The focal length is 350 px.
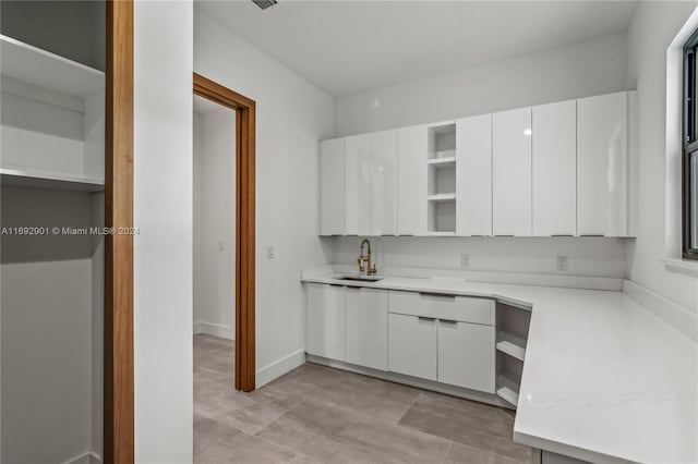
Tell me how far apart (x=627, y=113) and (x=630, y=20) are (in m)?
0.71

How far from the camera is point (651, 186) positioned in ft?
6.69

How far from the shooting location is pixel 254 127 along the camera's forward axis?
112 inches

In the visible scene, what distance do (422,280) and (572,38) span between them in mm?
2265

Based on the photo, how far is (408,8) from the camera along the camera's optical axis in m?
2.34

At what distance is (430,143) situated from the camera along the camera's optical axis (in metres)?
3.11

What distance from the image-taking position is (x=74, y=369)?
1611mm

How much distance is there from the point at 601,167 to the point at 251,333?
286 cm

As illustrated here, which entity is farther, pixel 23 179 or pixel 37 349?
pixel 37 349

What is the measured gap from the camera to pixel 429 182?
3.10m

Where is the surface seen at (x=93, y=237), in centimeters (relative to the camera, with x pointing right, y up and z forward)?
(-119, -3, 163)

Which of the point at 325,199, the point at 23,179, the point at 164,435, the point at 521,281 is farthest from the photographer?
the point at 325,199

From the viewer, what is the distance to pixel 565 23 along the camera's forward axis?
2.51 meters

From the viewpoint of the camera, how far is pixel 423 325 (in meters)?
2.81

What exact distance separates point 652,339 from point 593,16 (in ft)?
7.44

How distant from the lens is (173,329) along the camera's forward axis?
1.52 m

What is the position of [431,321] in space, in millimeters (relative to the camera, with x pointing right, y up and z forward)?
(653, -713, 2781)

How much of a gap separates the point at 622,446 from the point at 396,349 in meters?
2.36

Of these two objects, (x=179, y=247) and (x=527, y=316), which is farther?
(x=527, y=316)

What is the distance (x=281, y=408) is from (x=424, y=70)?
10.1 ft

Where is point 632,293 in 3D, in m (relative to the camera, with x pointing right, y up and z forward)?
(1.87, -0.41, 2.32)

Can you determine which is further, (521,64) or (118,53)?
(521,64)

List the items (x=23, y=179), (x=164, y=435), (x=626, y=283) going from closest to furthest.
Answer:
(x=23, y=179)
(x=164, y=435)
(x=626, y=283)
